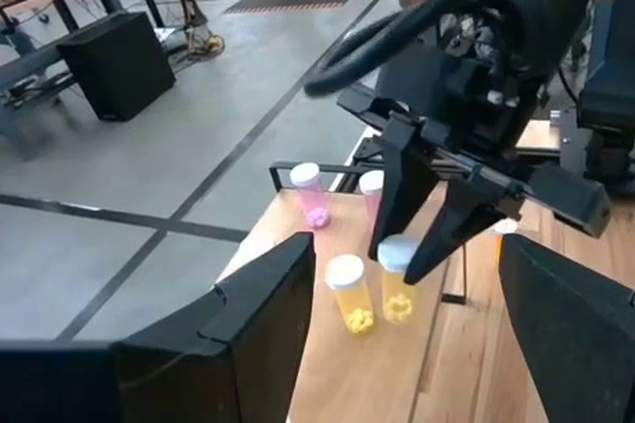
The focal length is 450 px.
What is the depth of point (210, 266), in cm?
177.3
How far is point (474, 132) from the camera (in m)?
0.245
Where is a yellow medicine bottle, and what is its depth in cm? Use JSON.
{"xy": [347, 283], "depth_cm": 29.9}
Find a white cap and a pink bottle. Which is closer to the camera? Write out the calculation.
White cap: pixel (395, 250), depth ~ 26.8 cm
Pink bottle: pixel (307, 172), depth ~ 40.4 cm
Compare the depths: 26.8 < 40.4
Closer to the camera: white cap
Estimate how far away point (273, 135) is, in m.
2.503
